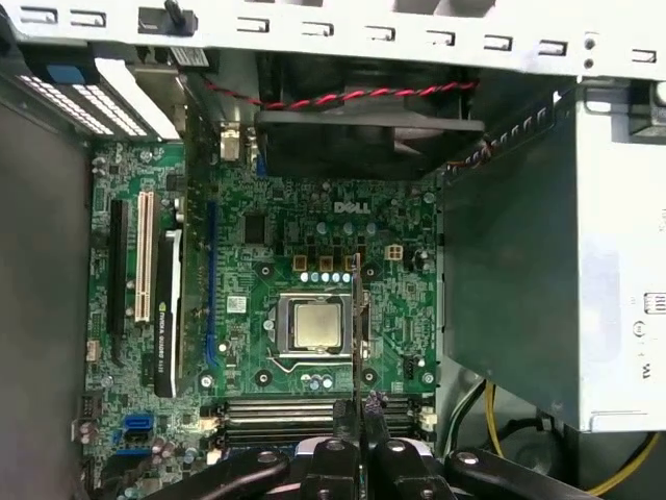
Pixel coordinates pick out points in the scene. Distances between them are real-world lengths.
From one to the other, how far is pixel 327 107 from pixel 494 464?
12.6 cm

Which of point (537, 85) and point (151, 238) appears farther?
point (151, 238)

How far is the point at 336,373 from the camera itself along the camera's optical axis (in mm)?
294

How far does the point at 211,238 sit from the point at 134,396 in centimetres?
12.0

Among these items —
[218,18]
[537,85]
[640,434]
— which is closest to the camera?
[218,18]

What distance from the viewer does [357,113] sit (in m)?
0.15

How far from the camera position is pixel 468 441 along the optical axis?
0.31 m

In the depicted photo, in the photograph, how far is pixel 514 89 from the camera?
192mm

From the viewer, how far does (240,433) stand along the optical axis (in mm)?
281

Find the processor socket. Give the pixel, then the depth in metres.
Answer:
[314, 324], 0.288 metres

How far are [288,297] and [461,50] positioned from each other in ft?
0.63

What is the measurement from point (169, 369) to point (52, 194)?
0.424 ft

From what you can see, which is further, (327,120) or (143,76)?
(143,76)

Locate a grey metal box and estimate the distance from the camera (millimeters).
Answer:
[541,293], 190 millimeters

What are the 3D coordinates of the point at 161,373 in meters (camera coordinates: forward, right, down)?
(0.215, -0.089, 0.062)

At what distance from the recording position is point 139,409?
278mm

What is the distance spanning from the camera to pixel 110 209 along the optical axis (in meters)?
0.28

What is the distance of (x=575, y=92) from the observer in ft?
0.55

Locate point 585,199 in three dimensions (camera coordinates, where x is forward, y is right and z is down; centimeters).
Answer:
(16.6, 10.3, -2.3)
